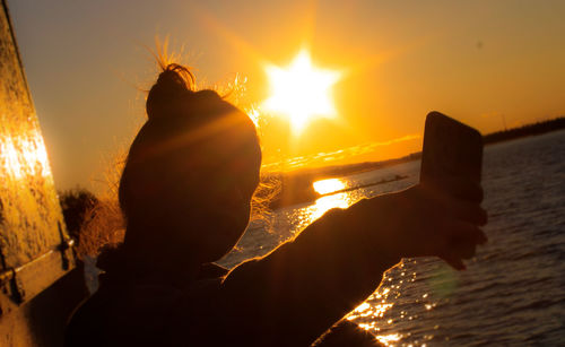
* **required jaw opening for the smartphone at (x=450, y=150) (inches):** 3.3
